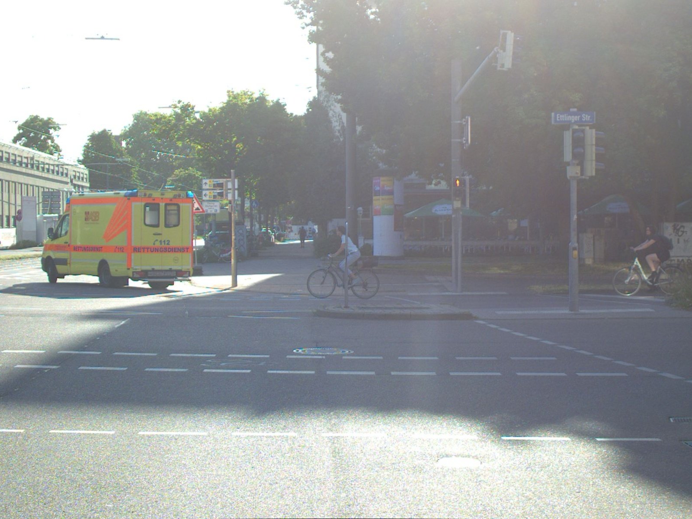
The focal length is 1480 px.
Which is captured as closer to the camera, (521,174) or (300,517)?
(300,517)

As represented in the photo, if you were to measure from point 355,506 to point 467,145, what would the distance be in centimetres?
3248

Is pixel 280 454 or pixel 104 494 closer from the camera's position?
pixel 104 494

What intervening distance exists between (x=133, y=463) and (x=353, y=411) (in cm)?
336

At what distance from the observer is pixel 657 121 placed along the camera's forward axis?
146 ft

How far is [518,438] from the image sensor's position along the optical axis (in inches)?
456

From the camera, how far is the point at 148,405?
13377 mm

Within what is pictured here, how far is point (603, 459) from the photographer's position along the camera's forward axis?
10.6 meters

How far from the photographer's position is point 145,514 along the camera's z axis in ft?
26.8

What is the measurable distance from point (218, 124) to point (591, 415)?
64.5 metres

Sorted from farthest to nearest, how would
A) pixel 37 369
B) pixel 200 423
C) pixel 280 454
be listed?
1. pixel 37 369
2. pixel 200 423
3. pixel 280 454

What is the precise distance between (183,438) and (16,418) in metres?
1.85

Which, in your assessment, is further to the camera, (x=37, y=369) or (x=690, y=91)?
(x=690, y=91)

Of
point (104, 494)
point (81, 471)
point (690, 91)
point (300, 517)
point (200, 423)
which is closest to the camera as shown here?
point (300, 517)

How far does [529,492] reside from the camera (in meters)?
9.16

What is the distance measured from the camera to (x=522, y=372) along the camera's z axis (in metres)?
16.8

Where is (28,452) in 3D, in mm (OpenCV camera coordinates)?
(-2205, 1331, 10289)

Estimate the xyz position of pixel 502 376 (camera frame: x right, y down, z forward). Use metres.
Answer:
(1.72, 1.28, 16.33)

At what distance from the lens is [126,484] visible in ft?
30.2

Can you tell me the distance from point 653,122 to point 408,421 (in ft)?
128

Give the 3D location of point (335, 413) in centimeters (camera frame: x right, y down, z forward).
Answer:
(-9, 133, 1293)

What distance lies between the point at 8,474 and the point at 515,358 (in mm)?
9810

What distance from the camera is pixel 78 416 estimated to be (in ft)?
40.9
